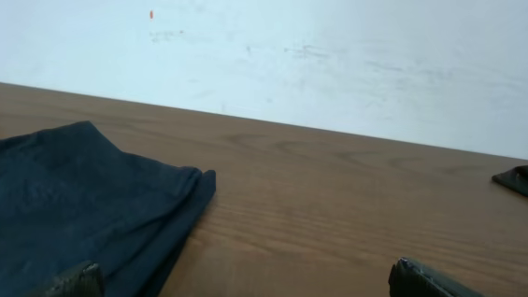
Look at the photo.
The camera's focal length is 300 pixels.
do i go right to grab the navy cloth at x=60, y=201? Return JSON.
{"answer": false}

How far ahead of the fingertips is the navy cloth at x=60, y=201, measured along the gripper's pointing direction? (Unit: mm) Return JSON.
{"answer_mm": 181}

